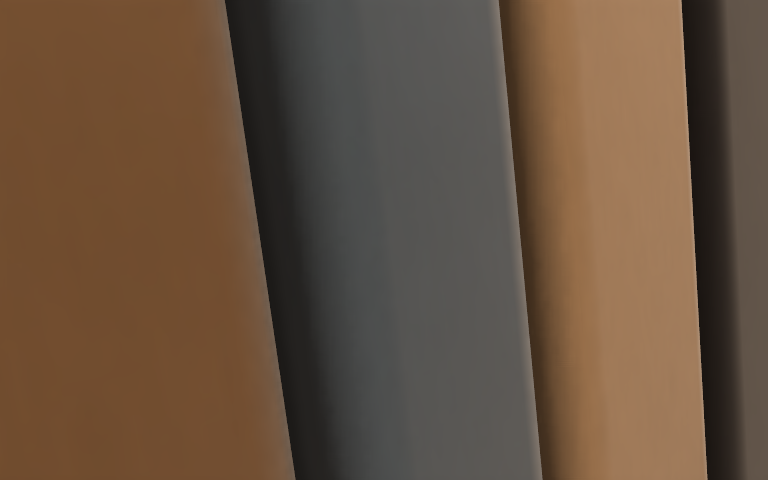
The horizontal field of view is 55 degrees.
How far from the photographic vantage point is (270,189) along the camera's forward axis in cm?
31.3

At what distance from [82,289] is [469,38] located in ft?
0.68

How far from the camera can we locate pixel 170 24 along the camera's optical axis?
23.8cm

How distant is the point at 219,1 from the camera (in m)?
0.26

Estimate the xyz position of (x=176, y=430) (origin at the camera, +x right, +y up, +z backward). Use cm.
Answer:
(-6.9, -6.4, -24.4)

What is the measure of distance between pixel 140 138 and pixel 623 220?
305 millimetres

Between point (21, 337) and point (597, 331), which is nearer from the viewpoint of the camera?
point (21, 337)

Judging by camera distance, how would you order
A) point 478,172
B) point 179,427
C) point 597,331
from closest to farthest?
point 179,427 → point 478,172 → point 597,331

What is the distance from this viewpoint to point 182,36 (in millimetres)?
241

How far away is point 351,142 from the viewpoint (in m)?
0.30

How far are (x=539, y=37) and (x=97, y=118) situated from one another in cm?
25.4

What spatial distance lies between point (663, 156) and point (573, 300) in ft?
0.42

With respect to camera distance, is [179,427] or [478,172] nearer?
[179,427]

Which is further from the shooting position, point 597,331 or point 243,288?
point 597,331

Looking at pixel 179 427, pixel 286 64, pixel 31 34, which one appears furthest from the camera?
pixel 286 64

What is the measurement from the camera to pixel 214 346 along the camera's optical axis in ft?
0.83

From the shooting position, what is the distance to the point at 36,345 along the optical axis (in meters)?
0.21

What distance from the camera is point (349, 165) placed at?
0.30 meters

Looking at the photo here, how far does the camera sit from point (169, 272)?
0.24 metres

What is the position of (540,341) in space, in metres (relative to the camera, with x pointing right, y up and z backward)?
(0.092, -0.059, -0.427)

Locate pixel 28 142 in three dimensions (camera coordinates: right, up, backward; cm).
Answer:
(-10.2, 2.8, -21.0)

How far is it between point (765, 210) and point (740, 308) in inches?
3.51

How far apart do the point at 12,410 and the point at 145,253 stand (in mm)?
59
